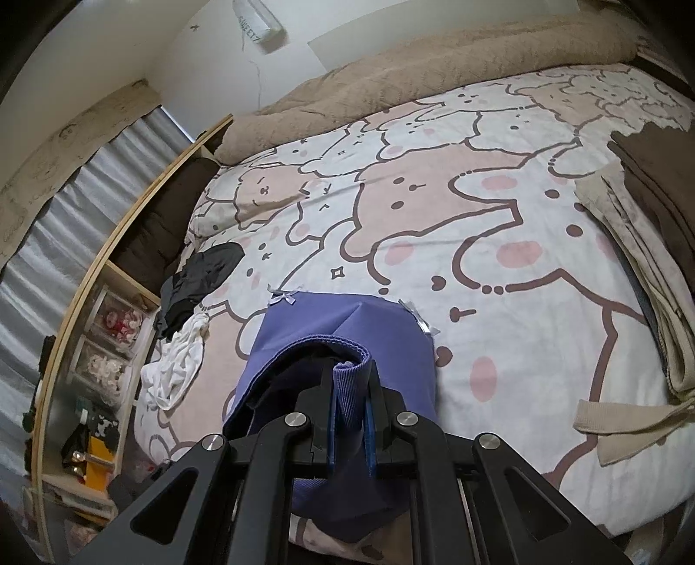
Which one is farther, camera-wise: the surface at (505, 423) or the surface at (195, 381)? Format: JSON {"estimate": "surface at (195, 381)"}
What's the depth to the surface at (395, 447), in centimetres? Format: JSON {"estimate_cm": 7}
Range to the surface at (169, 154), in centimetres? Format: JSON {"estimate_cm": 101}
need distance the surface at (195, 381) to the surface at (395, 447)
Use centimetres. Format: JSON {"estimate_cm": 52}
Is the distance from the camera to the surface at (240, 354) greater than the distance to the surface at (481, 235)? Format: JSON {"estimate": true}
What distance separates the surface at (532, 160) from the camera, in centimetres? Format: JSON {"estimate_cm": 35}
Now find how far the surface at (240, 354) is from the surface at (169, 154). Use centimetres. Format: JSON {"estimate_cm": 126}
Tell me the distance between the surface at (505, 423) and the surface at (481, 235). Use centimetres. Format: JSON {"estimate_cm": 24}
